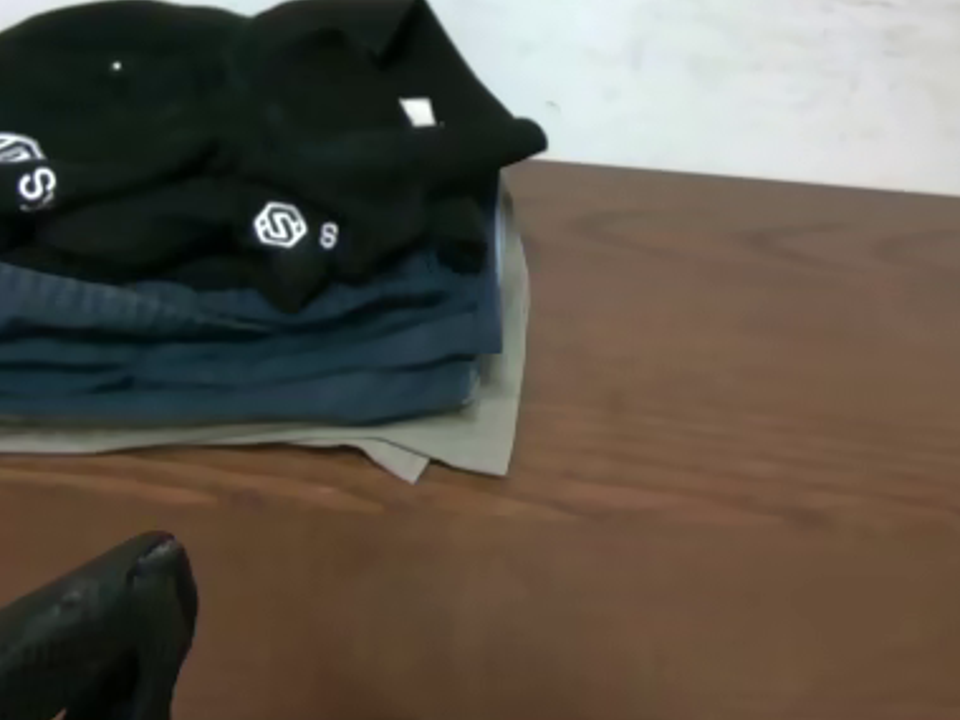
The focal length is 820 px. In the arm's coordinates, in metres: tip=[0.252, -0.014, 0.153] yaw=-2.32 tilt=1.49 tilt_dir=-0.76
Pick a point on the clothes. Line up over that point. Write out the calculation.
Clothes: at (218, 130)
Where the gripper would land: below the picture
Error right in the picture ≈ -0.136 m
Error up in the picture ≈ 0.236 m
Picture right, in the arm's axes = (cos(yaw), sin(yaw)) = (cos(-2.32), sin(-2.32)) = (-0.681, -0.732)
Picture up, in the arm's axes = (-sin(yaw), cos(yaw)) = (0.732, -0.681)
Move = error right * picture right + error up * picture up = -0.136 * (-0.681, -0.732) + 0.236 * (0.732, -0.681) = (0.265, -0.061) m
New position = tip + move = (0.252, -0.014) + (0.265, -0.061) = (0.517, -0.075) m
Length of the move = sqrt(0.265^2 + (-0.061)^2) = 0.272 m
Lined up before moving (within 0.02 m)? 0.272 >= 0.02, so no
